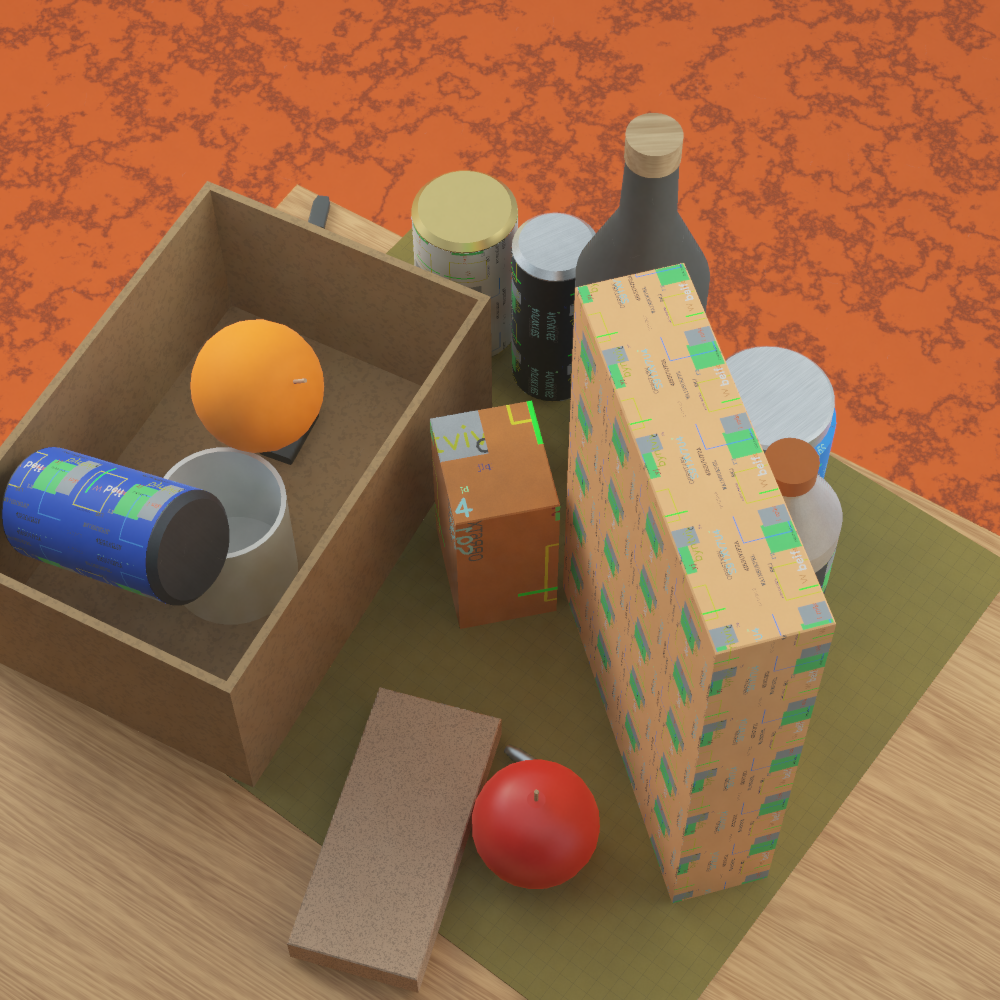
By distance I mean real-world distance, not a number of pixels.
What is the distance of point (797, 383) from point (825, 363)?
1325 mm

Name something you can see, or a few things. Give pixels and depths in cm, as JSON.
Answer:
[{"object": "box", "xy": [687, 582], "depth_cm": 93.8}]

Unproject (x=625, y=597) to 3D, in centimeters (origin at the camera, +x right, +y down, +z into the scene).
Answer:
(6.6, 5.1, 108.9)

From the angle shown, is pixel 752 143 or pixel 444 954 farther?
pixel 752 143

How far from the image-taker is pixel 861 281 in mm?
2582

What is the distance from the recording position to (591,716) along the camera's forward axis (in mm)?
1230

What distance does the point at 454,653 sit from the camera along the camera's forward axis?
125.3 centimetres

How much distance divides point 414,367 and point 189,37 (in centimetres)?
160.8

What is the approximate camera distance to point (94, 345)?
1.235 metres

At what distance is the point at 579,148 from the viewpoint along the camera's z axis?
2.701 meters

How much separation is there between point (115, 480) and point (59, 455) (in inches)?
2.06

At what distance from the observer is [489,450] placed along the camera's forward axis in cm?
118.6

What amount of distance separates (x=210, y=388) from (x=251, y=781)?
22.8 cm

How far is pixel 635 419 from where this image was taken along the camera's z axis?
38.73 inches

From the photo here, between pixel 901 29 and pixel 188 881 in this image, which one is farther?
pixel 901 29

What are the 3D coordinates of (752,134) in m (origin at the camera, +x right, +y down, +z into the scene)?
(0.330, -0.478, 2.713)

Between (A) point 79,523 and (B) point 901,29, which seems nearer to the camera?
(A) point 79,523

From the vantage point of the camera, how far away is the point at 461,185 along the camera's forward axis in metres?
1.292
